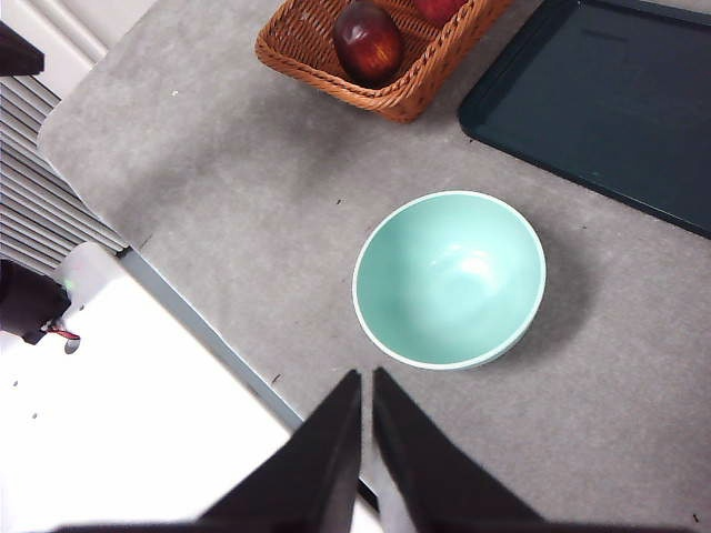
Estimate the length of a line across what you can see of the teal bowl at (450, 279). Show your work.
Real span ≈ 12.3 cm
Opposite edges: (352, 280), (544, 280)
Span in the image = 544 - 352 = 192 px
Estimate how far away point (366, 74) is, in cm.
44.2
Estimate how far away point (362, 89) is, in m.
0.39
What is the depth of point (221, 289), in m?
0.44
